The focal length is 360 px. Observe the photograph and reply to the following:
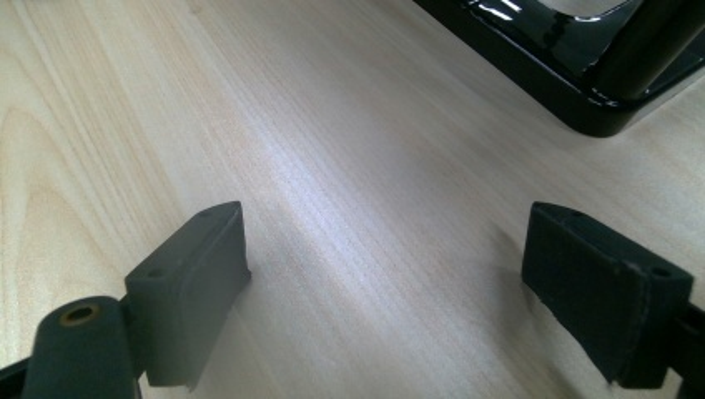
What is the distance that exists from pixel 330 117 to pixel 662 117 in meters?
0.12

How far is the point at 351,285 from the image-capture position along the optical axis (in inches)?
4.02

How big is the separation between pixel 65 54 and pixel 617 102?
212 mm

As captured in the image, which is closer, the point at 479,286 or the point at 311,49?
the point at 479,286

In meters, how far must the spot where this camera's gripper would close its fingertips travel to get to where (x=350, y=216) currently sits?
0.009

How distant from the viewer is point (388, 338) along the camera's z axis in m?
0.10

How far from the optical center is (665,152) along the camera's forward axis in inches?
4.82

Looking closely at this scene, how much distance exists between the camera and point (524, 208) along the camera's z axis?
113mm

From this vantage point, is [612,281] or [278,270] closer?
[612,281]

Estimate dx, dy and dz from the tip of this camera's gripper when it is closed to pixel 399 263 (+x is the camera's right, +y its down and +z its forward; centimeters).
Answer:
(0.5, 1.2, -0.7)

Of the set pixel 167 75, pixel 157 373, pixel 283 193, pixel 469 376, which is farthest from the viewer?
pixel 167 75

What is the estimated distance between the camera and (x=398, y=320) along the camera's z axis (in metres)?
0.10

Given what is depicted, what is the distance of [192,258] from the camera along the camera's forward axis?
0.211 ft

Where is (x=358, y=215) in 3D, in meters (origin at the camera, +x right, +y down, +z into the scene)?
(0.002, 0.005, 0.113)

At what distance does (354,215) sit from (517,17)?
0.326ft

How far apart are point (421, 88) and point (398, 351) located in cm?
9.4

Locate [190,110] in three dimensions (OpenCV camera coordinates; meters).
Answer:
(-0.060, -0.033, 0.135)

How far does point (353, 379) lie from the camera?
3.57 inches

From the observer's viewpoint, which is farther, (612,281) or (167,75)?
(167,75)

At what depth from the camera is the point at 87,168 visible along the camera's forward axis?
122 millimetres

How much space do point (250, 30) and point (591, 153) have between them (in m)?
0.14

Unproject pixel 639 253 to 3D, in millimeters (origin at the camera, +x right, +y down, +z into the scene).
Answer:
(51, 10, 63)

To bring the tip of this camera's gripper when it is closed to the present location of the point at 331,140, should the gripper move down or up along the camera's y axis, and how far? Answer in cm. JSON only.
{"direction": "up", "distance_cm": 2.7}

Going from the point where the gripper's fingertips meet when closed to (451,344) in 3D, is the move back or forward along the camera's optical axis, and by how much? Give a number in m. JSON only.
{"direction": "back", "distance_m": 0.018}

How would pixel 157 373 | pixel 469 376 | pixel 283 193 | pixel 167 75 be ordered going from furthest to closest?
pixel 167 75 > pixel 283 193 > pixel 469 376 > pixel 157 373

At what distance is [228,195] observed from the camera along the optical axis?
11.7cm

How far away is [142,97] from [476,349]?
0.475 ft
